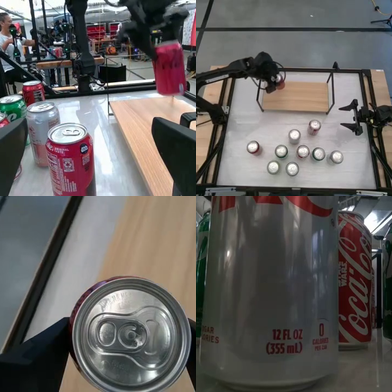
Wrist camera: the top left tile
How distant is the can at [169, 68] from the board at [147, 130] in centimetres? 15.7 cm
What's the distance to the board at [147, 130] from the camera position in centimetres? 36.8 cm
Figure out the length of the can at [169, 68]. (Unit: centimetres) 12.9 cm
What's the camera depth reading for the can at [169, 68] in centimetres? 40.4 cm
